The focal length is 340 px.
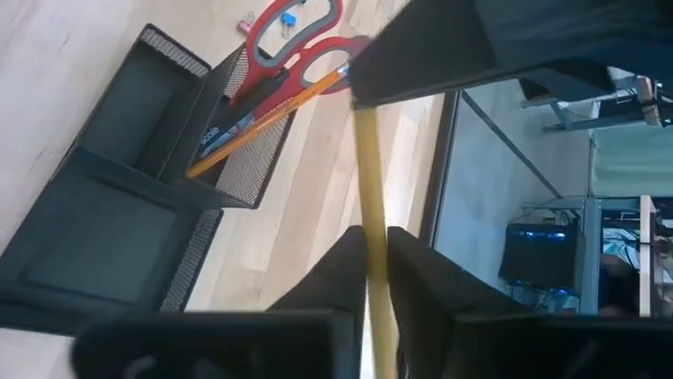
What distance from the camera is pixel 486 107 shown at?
8.487 feet

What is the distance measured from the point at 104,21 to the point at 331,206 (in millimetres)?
268

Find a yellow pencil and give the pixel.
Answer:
(264,114)

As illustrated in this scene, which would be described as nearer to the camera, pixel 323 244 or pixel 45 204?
pixel 45 204

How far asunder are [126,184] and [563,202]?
3.44 metres

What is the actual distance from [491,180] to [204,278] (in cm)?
267.8

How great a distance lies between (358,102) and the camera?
0.341ft

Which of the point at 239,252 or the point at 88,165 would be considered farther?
the point at 239,252

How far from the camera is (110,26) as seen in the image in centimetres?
25.6

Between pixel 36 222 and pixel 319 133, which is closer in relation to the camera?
pixel 36 222

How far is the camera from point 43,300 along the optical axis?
0.741 ft

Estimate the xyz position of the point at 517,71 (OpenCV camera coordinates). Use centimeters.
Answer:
(4.7, -3.1, 8.9)

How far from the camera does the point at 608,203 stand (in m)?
2.66

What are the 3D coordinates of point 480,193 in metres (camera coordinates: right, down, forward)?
(1.060, 0.027, 2.519)

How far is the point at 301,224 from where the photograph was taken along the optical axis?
374mm

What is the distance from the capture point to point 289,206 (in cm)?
36.2

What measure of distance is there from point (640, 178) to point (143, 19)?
4.37 metres

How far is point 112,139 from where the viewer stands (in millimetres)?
257
